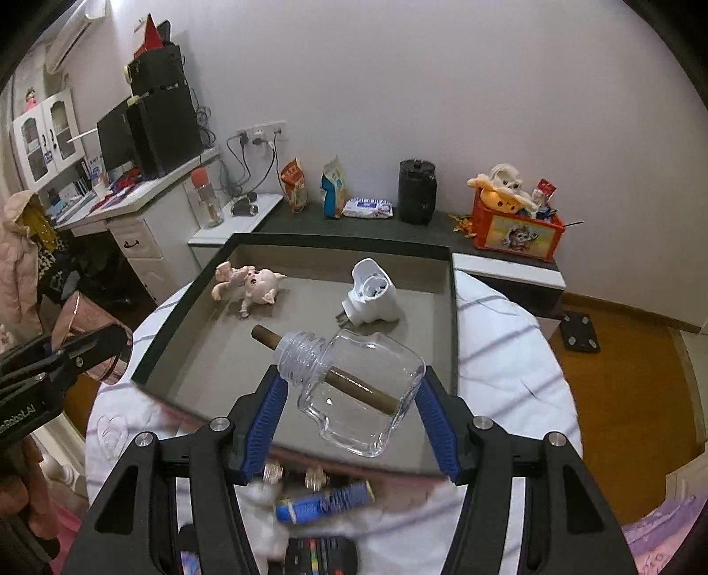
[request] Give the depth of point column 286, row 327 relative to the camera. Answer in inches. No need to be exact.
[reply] 11 inches
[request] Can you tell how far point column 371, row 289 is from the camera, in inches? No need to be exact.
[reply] 10 inches
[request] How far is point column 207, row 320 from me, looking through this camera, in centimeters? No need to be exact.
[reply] 30 centimeters
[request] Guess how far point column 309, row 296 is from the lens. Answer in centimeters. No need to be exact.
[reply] 32 centimeters
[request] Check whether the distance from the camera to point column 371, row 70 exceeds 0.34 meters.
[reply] yep
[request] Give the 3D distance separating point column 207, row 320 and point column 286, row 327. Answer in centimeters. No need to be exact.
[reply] 11 centimeters
